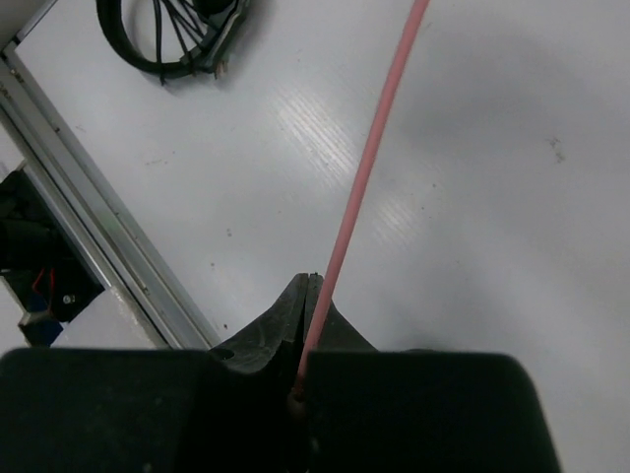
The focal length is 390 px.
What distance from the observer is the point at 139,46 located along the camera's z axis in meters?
0.459

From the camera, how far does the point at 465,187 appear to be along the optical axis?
1.230ft

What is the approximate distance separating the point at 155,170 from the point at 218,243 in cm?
11.9

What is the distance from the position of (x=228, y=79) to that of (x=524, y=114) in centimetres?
31.3

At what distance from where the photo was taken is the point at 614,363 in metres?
0.341

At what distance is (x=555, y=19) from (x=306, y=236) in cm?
31.9

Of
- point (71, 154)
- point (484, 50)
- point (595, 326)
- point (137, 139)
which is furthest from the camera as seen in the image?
point (71, 154)

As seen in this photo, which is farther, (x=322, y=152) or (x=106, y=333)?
(x=106, y=333)

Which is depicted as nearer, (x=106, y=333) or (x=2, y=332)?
(x=106, y=333)

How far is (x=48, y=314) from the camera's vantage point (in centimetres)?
48.6

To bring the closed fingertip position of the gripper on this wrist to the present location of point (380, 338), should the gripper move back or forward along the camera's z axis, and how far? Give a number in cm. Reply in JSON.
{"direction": "forward", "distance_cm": 23.8}

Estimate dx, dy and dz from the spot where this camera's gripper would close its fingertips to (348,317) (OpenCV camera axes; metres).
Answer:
(0.032, 0.067, 0.246)

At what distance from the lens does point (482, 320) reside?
366 mm

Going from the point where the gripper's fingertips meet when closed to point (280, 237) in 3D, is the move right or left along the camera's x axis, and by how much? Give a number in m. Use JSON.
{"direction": "left", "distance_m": 0.041}

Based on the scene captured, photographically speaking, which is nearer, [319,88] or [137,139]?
[319,88]

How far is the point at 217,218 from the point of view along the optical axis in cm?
43.2

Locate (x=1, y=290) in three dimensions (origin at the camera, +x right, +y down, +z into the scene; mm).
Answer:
(-415, 73, 492)

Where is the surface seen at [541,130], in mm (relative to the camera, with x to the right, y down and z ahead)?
(206, -97, 362)

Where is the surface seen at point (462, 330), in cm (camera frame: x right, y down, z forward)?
(13.3, 9.3, 37.0)

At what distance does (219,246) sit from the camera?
430mm

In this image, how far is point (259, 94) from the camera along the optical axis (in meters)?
0.426

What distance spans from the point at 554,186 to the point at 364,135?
0.187 meters

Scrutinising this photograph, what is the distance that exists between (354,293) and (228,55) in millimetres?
300

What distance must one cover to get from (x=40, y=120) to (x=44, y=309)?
250 millimetres

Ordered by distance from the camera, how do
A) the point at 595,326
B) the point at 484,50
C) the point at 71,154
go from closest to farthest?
the point at 595,326 < the point at 484,50 < the point at 71,154

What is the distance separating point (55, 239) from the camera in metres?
0.468

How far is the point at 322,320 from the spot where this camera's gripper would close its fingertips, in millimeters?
54
